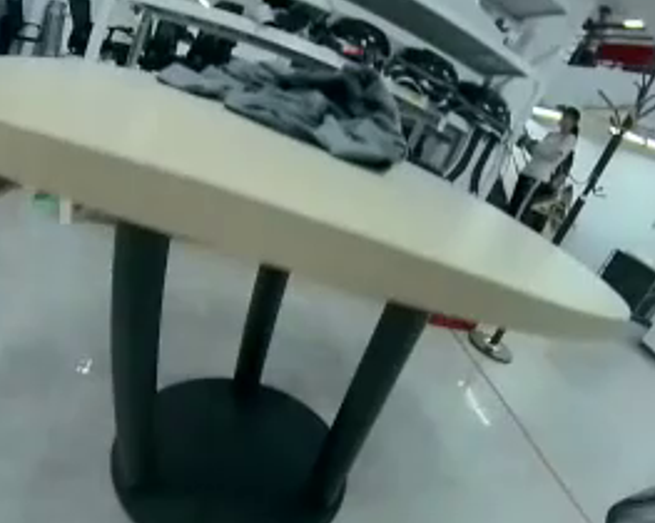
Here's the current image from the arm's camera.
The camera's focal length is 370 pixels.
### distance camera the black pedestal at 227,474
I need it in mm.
815

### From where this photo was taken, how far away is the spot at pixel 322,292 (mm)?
1944

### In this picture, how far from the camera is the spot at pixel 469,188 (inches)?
77.2

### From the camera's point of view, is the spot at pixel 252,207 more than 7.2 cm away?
yes

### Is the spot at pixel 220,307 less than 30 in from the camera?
no

